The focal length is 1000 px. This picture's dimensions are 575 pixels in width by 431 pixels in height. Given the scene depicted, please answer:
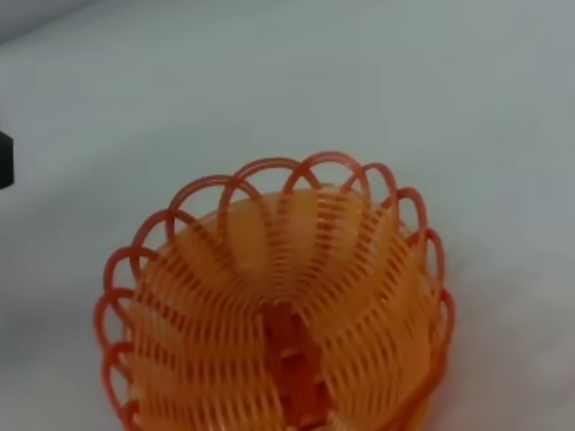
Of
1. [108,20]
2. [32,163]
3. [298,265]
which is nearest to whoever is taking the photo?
[298,265]

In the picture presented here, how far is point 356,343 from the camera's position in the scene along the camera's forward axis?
364 mm

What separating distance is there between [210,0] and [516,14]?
0.274 meters

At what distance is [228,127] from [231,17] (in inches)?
7.29

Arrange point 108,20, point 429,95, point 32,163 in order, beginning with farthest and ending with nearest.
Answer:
point 108,20 > point 32,163 > point 429,95

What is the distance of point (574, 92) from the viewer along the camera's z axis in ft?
1.602

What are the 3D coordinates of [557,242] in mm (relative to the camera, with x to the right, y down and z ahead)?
(103, 10, 392)

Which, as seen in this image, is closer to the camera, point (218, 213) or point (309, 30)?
point (218, 213)

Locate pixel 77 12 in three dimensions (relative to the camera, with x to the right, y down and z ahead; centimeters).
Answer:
(-18.1, -17.4, 85.3)

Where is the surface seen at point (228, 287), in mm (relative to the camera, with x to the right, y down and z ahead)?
(-24, 29, 411)

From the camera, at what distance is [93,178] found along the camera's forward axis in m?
0.558

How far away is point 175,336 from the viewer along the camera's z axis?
0.383 metres

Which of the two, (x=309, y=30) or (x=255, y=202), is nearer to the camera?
(x=255, y=202)

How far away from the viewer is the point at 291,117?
0.554m

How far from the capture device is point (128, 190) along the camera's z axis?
1.751 feet

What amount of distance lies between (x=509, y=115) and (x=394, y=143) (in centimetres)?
5.6

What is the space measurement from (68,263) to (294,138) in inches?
5.29

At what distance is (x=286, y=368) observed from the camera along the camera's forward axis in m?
0.367

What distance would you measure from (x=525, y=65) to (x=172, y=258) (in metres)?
0.229

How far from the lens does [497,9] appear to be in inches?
23.66

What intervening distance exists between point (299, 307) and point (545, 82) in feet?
0.637

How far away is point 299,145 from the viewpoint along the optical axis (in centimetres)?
52.1

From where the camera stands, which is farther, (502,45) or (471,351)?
(502,45)
